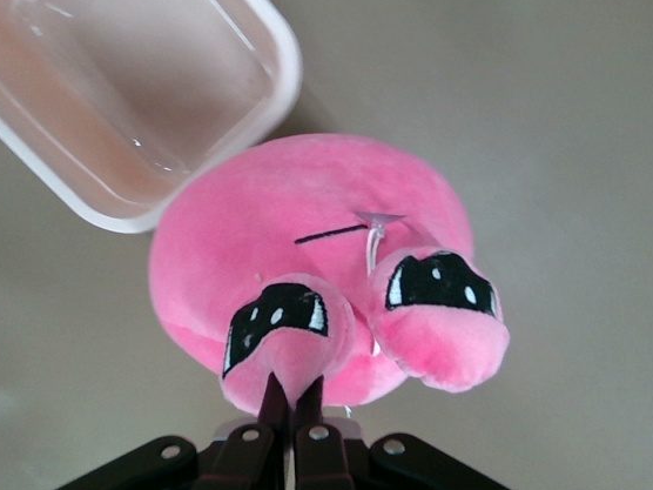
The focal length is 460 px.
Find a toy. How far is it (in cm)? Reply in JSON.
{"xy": [311, 259], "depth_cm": 20.3}
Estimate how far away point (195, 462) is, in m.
0.112
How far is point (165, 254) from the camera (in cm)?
22.8
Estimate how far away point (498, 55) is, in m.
0.494
